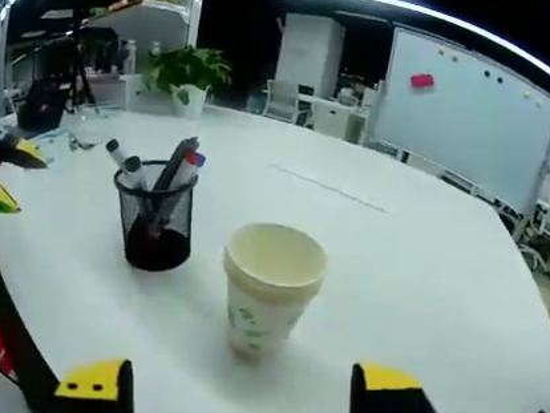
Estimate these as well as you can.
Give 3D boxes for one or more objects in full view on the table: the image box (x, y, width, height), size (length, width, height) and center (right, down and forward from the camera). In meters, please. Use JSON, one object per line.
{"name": "white paper cup", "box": [225, 223, 102, 134], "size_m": [0.066, 0.062, 0.097], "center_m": [-0.007, 0.075, 0.212]}

